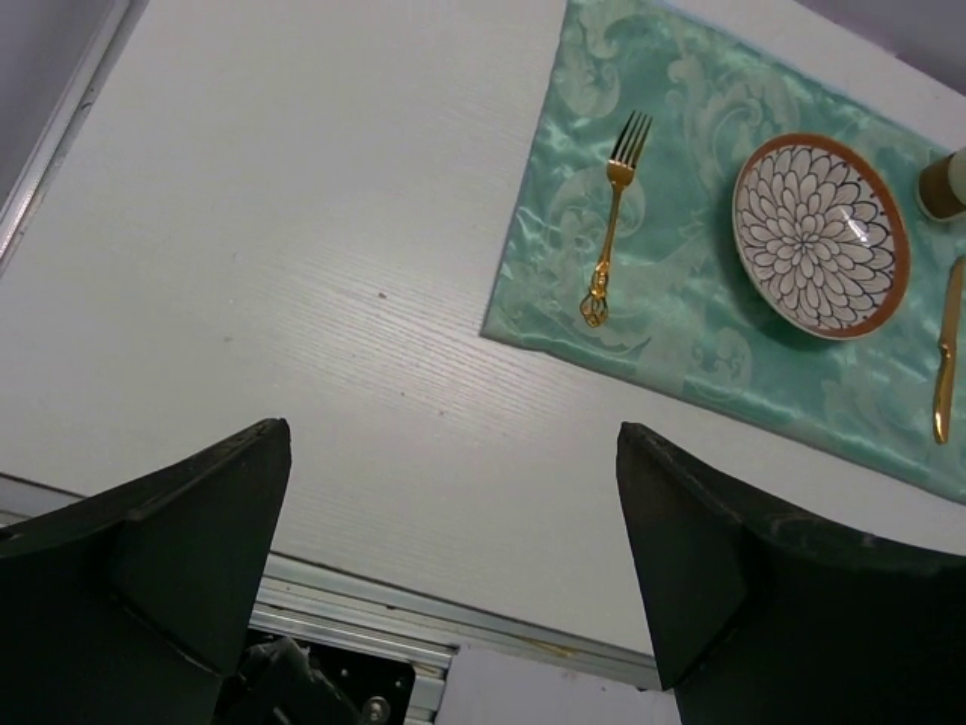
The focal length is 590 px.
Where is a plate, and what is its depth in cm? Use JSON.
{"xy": [820, 233], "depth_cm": 59.1}
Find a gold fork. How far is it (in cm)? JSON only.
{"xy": [628, 147], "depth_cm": 55.2}
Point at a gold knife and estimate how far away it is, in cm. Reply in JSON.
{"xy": [954, 293], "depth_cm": 63.4}
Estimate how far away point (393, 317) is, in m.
0.473
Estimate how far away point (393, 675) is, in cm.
42.4
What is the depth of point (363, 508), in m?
0.444
